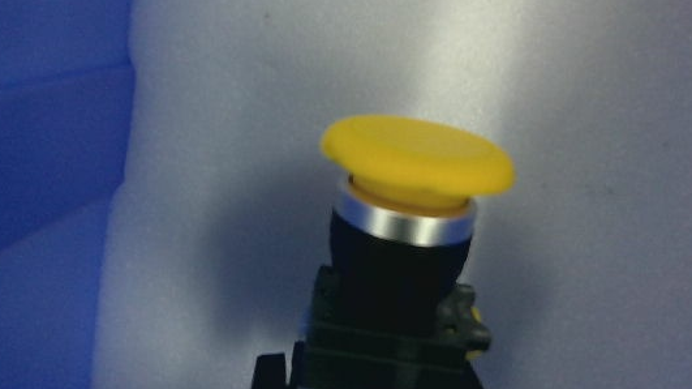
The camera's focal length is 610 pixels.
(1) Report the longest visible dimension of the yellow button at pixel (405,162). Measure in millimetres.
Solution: 45 mm
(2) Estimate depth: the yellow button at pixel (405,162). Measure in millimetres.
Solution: 133 mm
